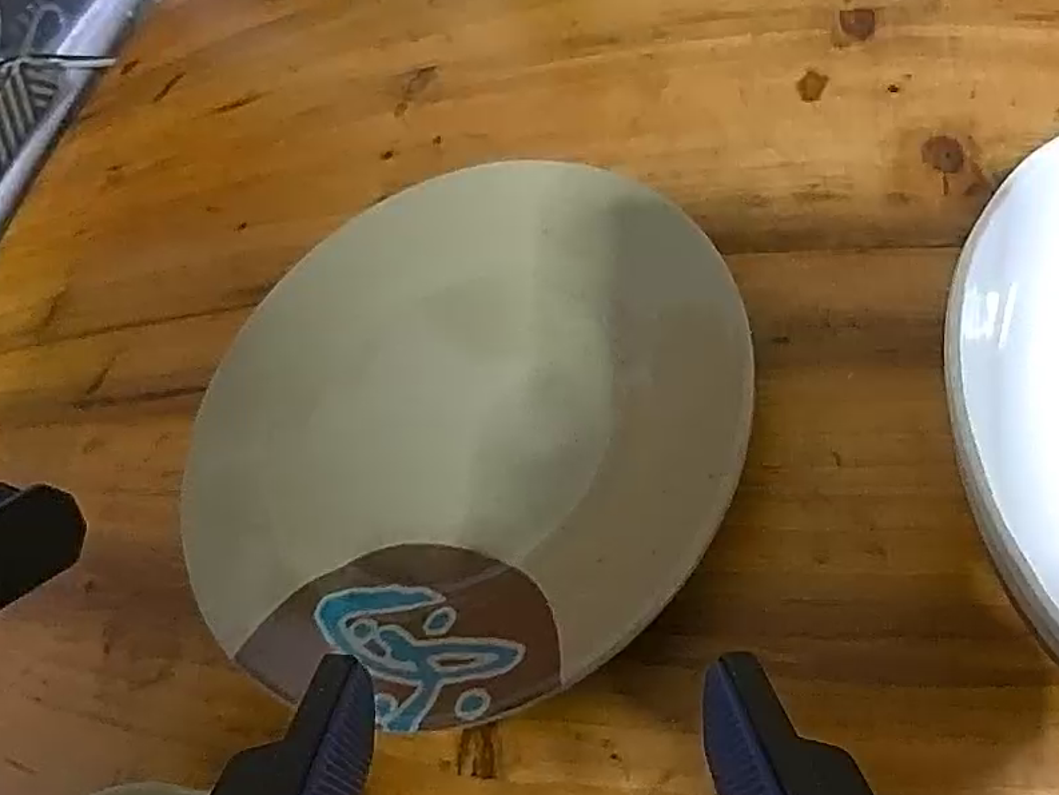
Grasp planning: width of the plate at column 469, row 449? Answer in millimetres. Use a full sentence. From the image, the width of the plate at column 469, row 449 is estimated at 146 millimeters.
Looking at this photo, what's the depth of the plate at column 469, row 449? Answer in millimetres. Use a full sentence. From where the picture was taken, the plate at column 469, row 449 is about 193 millimeters away.
